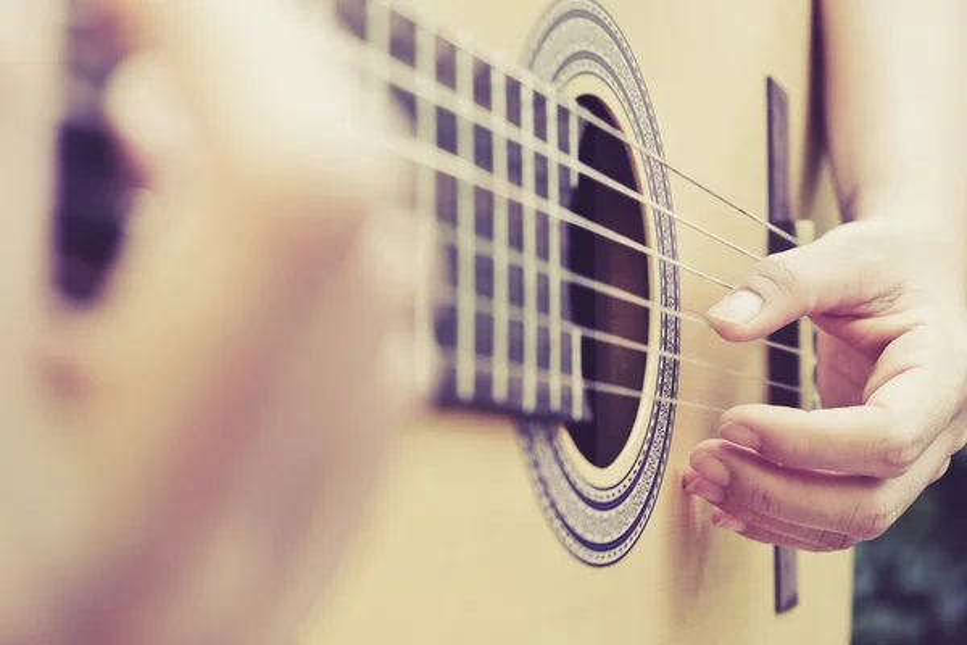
> Sanity check: how long is the dark sound hole opening really? A rough figure will do.
8 centimetres
